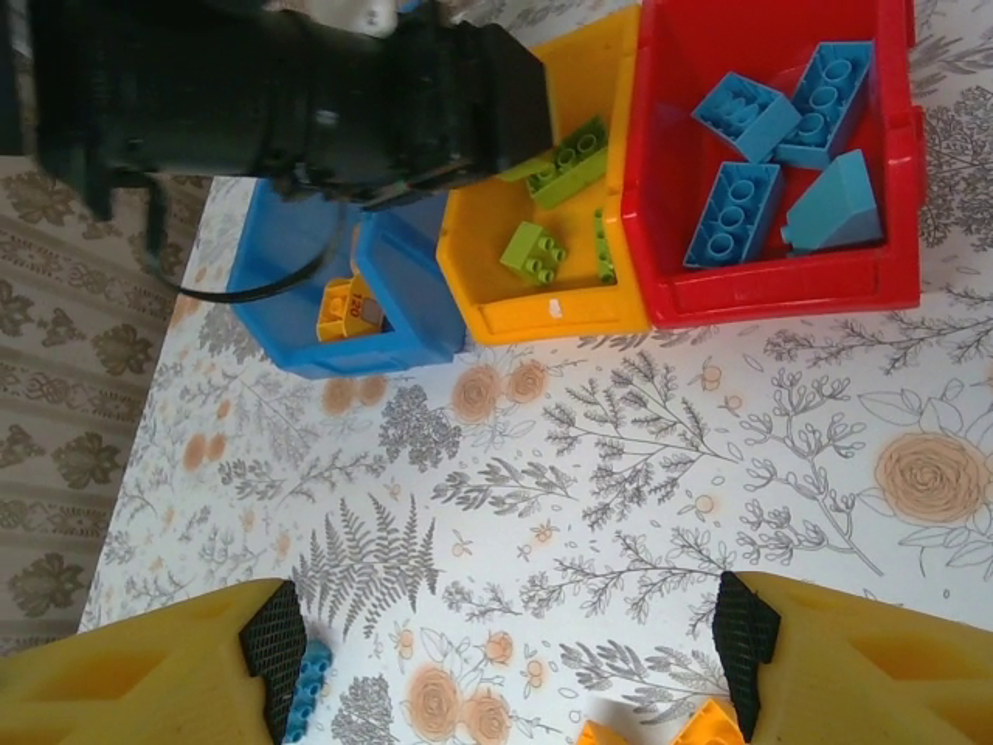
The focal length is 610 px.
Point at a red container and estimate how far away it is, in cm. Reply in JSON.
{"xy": [694, 39], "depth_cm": 34.3}
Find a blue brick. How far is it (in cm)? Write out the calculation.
Pixel: (747, 194)
Edges: (706, 206), (769, 230)
Apparent size = √((769 − 706)² + (230 − 206)²) = 67 px
Actual size ≈ 3.6 cm
Depth = focal length × actual size / apparent size = 610 × 3.6 / 67 = 32.8 cm
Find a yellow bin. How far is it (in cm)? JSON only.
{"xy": [587, 62], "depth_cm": 37.1}
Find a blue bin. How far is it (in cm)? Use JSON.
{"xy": [284, 233], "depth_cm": 47.4}
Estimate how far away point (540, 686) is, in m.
0.327
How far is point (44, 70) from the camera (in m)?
0.171
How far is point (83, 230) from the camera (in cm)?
73.6
